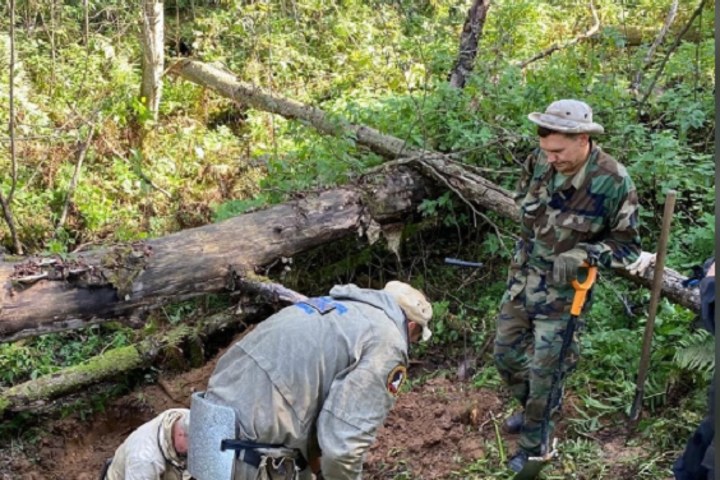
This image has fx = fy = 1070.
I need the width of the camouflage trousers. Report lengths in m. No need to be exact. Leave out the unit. 0.4
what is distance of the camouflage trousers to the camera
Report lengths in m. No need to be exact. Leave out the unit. 4.8
